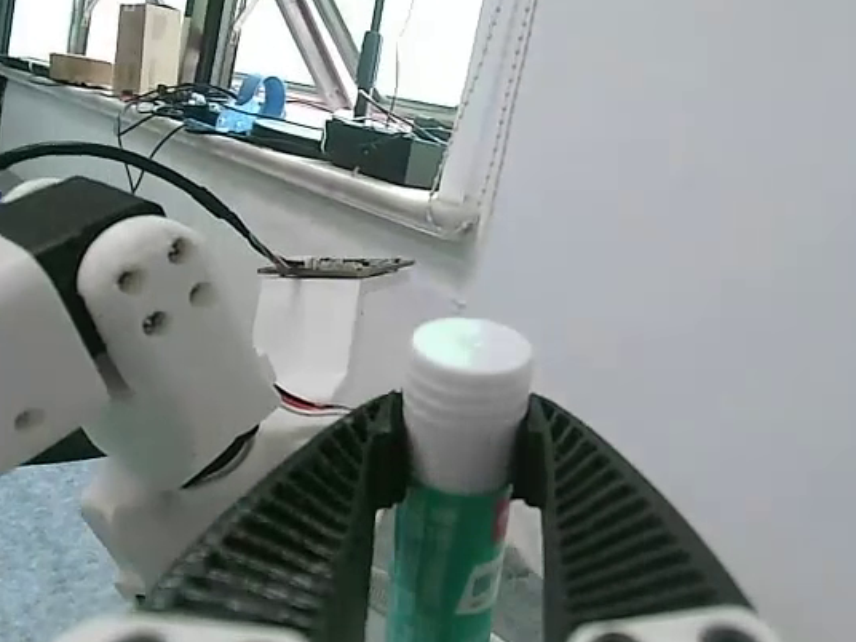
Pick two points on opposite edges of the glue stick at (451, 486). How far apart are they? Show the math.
True size ≈ 1.7 cm
Edge pixels: (411, 481), (509, 494)
Apparent size = sqrt((509 - 411)^2 + (494 - 481)^2) = 99 px
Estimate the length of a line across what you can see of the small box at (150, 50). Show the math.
True size ≈ 11.9 cm
Edge pixels: (116, 48), (182, 52)
Apparent size = sqrt((182 - 116)^2 + (52 - 48)^2) = 66 px
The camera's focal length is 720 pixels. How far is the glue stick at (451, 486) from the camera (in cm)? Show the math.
Depth = focal length * true size / apparent size = 720 * 1.7 / 99 = 12.4 cm
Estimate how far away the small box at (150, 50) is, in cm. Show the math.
Depth = focal length * true size / apparent size = 720 * 11.9 / 66 = 129.8 cm
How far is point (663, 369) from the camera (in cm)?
53.7
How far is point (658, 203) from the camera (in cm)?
54.7
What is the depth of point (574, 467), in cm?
10.6
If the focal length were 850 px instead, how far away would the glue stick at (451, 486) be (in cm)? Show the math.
Depth = focal length * true size / apparent size = 850 * 1.7 / 99 = 14.6 cm
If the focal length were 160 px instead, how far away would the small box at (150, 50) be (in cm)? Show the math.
Depth = focal length * true size / apparent size = 160 * 11.9 / 66 = 28.8 cm
